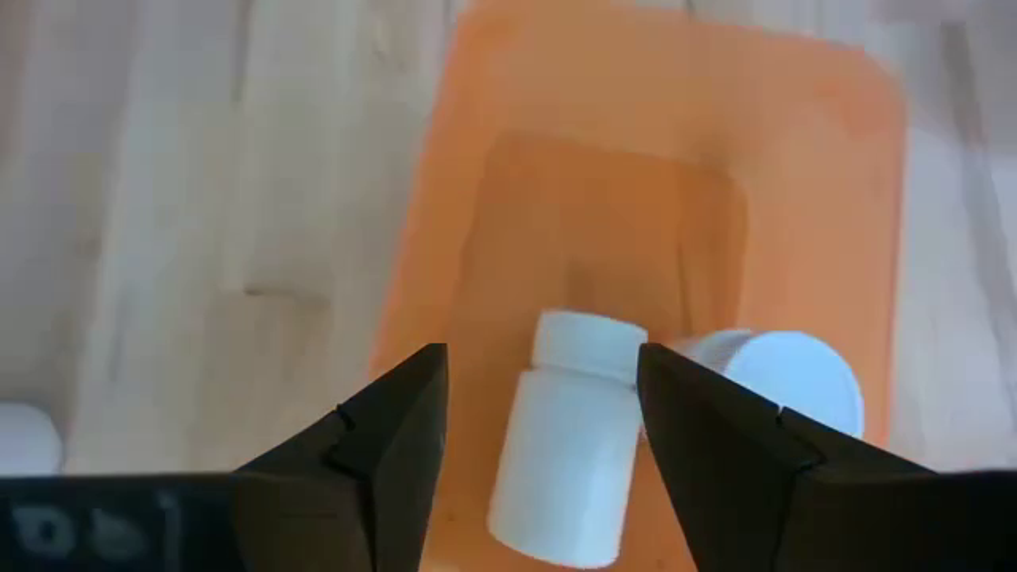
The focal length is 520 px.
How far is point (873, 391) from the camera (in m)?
0.194
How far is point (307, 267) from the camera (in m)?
0.198
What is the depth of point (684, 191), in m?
0.208
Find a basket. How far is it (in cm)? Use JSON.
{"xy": [525, 207], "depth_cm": 20.5}
